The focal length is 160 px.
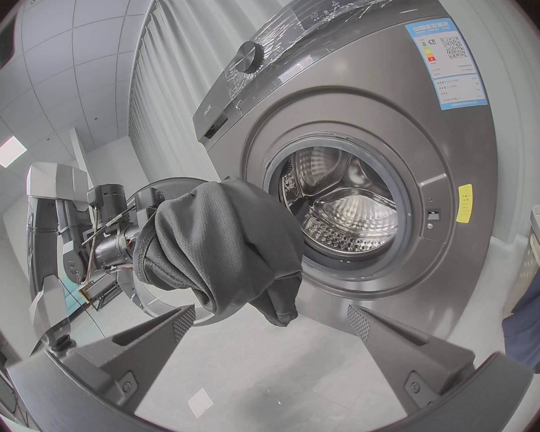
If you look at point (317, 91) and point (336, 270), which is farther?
point (336, 270)

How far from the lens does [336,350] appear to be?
427mm

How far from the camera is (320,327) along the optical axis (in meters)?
0.535

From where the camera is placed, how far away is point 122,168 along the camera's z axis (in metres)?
2.882

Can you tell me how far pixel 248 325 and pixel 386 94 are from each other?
0.880m

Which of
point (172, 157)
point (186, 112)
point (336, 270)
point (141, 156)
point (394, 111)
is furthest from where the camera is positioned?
point (141, 156)

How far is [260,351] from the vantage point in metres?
0.530

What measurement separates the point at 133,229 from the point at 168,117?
6.298ft

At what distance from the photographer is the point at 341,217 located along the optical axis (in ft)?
2.003

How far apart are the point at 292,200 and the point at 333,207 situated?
170 mm

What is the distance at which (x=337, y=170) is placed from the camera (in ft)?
1.750

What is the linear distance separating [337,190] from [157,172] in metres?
3.043

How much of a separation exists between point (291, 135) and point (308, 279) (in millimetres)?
382

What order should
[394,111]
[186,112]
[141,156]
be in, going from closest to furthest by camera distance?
[394,111], [186,112], [141,156]

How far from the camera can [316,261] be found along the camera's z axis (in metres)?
0.412

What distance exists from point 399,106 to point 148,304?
0.689 m

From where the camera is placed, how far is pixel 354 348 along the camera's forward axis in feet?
1.326

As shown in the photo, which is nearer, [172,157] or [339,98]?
[339,98]

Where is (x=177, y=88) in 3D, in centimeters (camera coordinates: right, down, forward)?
(-81.5, -115.3, 112.8)

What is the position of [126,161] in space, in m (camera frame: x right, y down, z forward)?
(-3.305, -1.311, 2.949)

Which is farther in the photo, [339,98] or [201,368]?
[201,368]

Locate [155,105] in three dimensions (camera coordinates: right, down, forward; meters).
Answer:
(-1.382, -1.367, 1.524)

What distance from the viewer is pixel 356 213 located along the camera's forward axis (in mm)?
566
